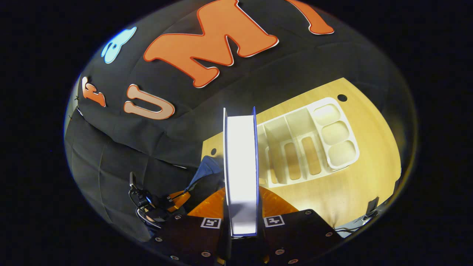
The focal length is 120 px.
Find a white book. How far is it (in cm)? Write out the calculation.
Position in the image: (240, 147)
Endpoints: (224, 172), (257, 171)
Size in the image = sqrt((257 - 224)^2 + (172 - 171)^2) = 33 px
Physical size: about 3.5 cm
Distance from the camera = focal length * physical size / size in the image = 120 * 3.5 / 33 = 12.7 cm
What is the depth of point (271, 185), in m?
0.451
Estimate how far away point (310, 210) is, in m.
0.065
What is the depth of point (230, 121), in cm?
13.2
